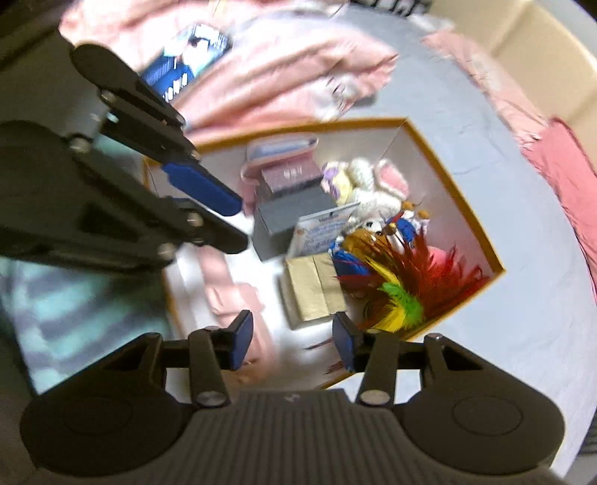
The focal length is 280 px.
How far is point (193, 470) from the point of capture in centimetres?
3.4

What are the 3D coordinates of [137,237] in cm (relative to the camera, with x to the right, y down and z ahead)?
(-5.7, -0.5, 9.0)

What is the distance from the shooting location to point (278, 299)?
29.4 cm

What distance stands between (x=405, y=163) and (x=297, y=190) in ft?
0.519

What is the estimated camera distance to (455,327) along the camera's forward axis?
324mm

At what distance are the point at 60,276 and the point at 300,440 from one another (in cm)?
32.9

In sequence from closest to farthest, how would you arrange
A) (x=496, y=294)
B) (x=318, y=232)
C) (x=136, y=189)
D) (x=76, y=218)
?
(x=76, y=218), (x=136, y=189), (x=318, y=232), (x=496, y=294)

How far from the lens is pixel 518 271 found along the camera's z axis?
399 millimetres

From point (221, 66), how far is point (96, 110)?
0.824ft

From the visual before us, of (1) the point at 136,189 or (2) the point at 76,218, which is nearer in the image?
(2) the point at 76,218

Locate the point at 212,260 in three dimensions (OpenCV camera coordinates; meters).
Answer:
(-0.083, 0.009, 0.271)

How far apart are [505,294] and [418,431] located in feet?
1.530

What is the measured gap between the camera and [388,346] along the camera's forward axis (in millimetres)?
85

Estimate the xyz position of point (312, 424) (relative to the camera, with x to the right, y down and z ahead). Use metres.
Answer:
(0.004, 0.035, 0.048)

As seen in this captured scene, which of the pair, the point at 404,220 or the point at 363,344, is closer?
the point at 363,344

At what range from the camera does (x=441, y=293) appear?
9.07 inches

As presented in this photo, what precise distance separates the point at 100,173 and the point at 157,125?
0.187 ft

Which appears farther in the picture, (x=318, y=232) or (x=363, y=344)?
(x=318, y=232)

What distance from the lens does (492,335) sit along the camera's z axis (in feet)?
1.092

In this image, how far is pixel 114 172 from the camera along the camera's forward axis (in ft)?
0.268

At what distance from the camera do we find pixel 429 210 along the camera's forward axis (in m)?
0.304

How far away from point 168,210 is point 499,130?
91.8 centimetres

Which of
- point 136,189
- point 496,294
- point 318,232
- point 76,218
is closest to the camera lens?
point 76,218
